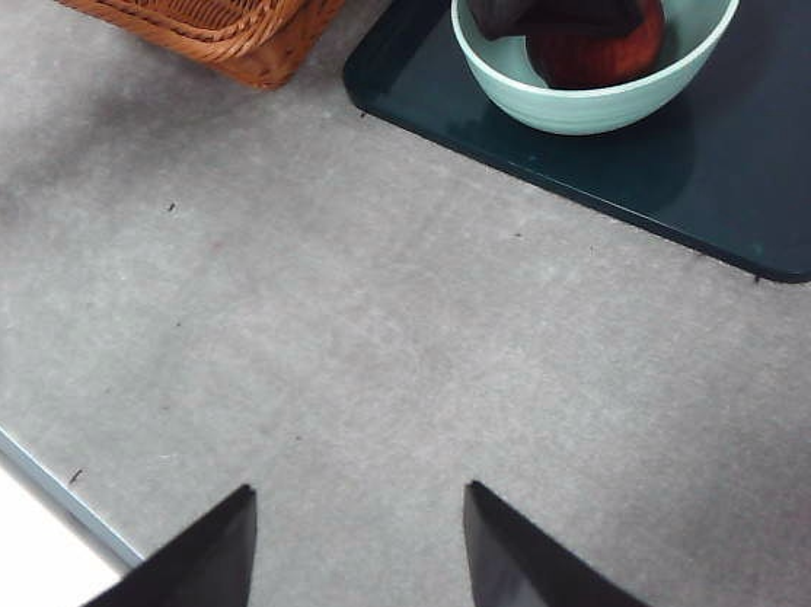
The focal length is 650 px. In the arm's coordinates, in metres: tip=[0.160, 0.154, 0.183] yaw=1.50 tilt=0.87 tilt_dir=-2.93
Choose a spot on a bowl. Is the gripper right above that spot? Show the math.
Bowl: at (591, 101)
Going straight down, the gripper lands at: (481, 592)
Error right in the picture ≈ 0.068 m
Error up in the picture ≈ 0.186 m
Picture right, in the arm's axes = (cos(yaw), sin(yaw)) = (cos(1.50), sin(1.50)) = (0.071, 0.997)
Picture up, in the arm's axes = (-sin(yaw), cos(yaw)) = (-0.997, 0.071)
Move = error right × picture right + error up × picture up = 0.068 × (0.071, 0.997) + 0.186 × (-0.997, 0.071) = (-0.181, 0.081) m
Goal = tip + move = (0.160, 0.154) + (-0.181, 0.081) = (-0.021, 0.235) m
Distance to move = √((-0.181)² + 0.081²) = 0.198 m
Lined up (within 0.02 m)? 0.198 ≥ 0.02, so no
